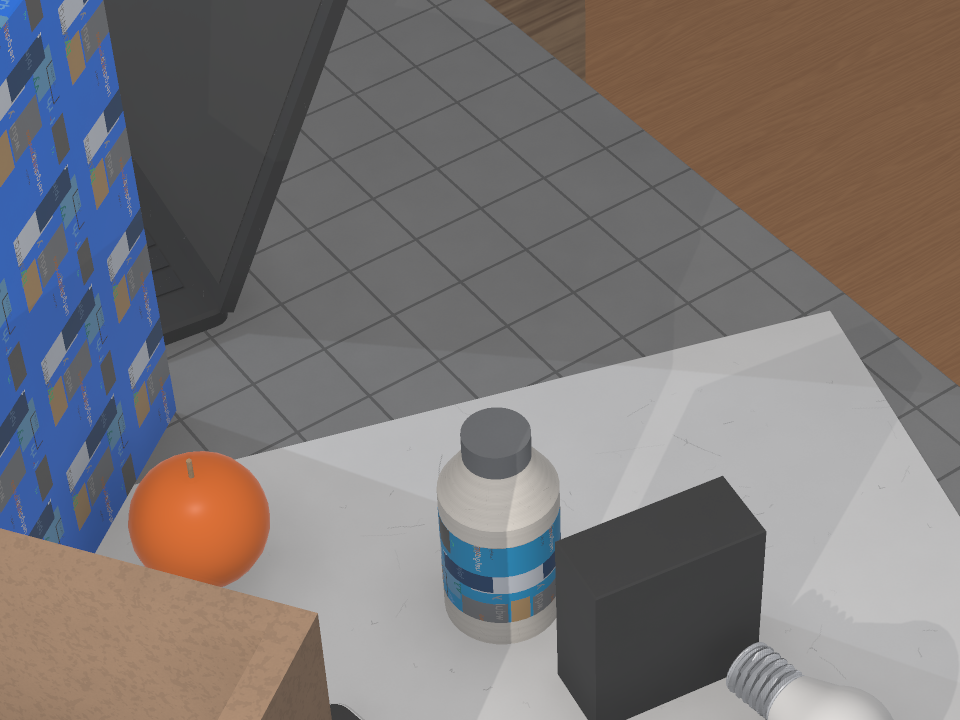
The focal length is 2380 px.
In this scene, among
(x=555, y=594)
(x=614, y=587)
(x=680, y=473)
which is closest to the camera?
(x=614, y=587)

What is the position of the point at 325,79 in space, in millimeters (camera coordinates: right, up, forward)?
(-88, 161, 1365)

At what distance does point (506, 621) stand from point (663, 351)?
0.20 meters

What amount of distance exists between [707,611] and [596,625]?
2.23 inches

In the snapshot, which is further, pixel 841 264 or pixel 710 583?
pixel 841 264

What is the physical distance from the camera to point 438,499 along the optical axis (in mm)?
1025

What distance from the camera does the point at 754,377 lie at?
3.864 ft

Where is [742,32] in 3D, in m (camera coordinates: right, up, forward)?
(0.279, 0.348, 2.537)

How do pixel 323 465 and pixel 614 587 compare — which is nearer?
pixel 614 587

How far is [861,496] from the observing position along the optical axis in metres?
1.12

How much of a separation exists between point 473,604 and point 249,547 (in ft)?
0.34

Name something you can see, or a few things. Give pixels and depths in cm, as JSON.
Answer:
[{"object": "box", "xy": [658, 600], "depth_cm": 98.4}]

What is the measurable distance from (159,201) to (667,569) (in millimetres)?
417

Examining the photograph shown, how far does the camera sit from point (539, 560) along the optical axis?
103.2cm

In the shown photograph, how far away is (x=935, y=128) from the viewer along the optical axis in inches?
94.85

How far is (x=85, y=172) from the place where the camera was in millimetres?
1019

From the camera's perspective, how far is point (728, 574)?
3.263ft

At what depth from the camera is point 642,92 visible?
2469 millimetres
